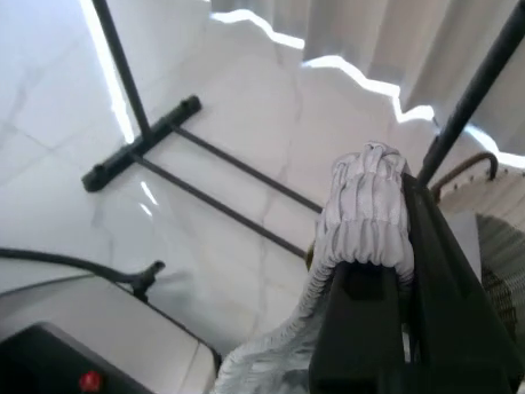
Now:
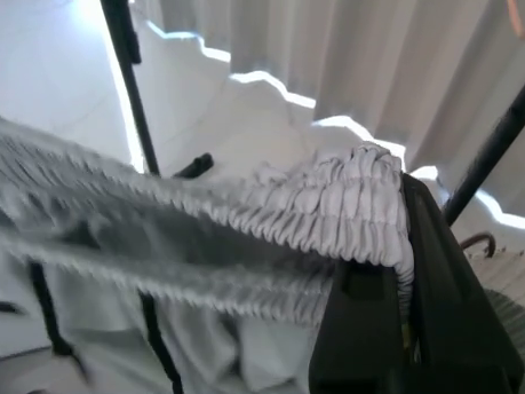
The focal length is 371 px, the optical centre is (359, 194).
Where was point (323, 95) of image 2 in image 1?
[311, 35]
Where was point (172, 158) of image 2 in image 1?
[157, 101]
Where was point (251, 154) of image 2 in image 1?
[239, 96]
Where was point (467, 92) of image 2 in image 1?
[464, 21]
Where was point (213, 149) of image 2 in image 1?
[199, 90]
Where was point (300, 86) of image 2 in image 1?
[286, 25]
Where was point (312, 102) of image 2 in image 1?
[301, 42]
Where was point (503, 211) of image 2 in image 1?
[500, 149]
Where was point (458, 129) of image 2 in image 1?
[454, 64]
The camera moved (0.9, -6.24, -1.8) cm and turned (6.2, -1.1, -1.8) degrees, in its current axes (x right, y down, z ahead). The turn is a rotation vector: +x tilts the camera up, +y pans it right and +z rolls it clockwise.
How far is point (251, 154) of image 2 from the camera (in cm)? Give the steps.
In image 1: (239, 96)
Lens distortion: small
With the camera's turn undone = (239, 96) rotated by (-6.2, 1.1, 1.8) degrees = (252, 135)
Disparity in y = 135 - 154 = -19 px
Pixels from centre = 135 - 194 = -59 px
Depth = (focal length * move down - pixels from centre * move ahead) / disparity = (371 * (-6.24) - (-59) * (-1.8)) / (-19) = (-2315.04 - 106.2) / (-19) = -2421.24 / (-19) = 127.4 cm
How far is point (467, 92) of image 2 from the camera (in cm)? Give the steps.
In image 1: (464, 21)
Lens distortion: small
With the camera's turn undone = (464, 21) rotated by (-6.2, 1.1, 1.8) degrees = (472, 70)
Disparity in y = 70 - 92 = -22 px
Pixels from centre = 70 - 194 = -124 px
Depth = (focal length * move down - pixels from centre * move ahead) / disparity = (371 * (-6.24) - (-124) * (-1.8)) / (-22) = (-2315.04 - 223.2) / (-22) = -2538.24 / (-22) = 115.4 cm
